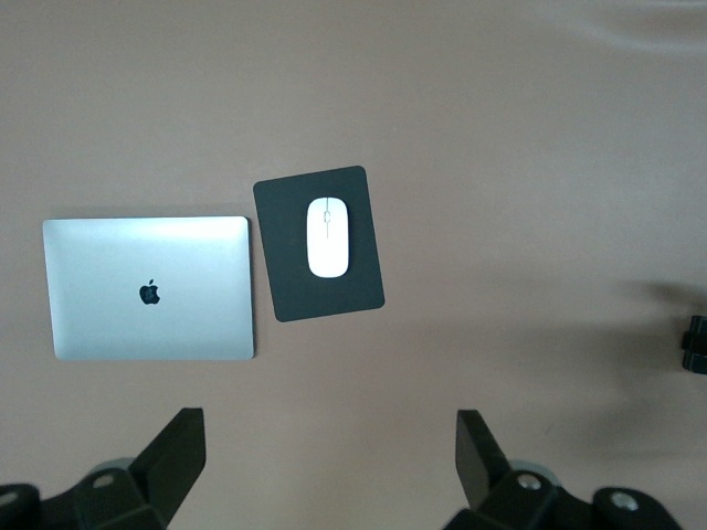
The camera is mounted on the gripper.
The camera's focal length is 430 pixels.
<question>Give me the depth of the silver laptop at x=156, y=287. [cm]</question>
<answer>Roughly 62.7 centimeters.</answer>
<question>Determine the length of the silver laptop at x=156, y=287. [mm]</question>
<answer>My estimate is 304 millimeters.</answer>
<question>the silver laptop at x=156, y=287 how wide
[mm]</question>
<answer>Best guess: 210 millimeters.</answer>
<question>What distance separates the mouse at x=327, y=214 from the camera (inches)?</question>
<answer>23.6 inches from the camera.</answer>
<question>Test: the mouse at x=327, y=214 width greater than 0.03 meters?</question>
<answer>yes</answer>
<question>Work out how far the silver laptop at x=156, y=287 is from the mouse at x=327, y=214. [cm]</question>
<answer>Best guess: 27.5 centimeters.</answer>
